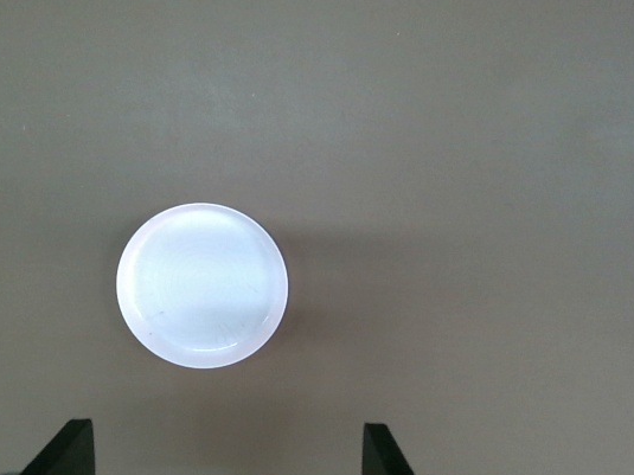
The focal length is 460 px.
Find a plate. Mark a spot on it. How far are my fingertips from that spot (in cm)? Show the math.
Where the fingertips would meet: at (232, 434), depth ≈ 16.4 cm
Plate: at (203, 277), depth ≈ 51.2 cm
Forward = object depth − fingertip depth = 51.2 − 16.4 = 34.8 cm
Right of the fingertips ≈ -5.5 cm
Down from the fingertips ≈ -4.8 cm
Straight-line distance = √(forward² + right² + down²) = √(34.8² + (-5.5)² + (-4.8)²) = 35.6 cm
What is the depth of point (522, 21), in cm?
46.6
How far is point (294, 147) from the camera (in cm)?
48.6
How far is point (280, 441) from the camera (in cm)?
55.7
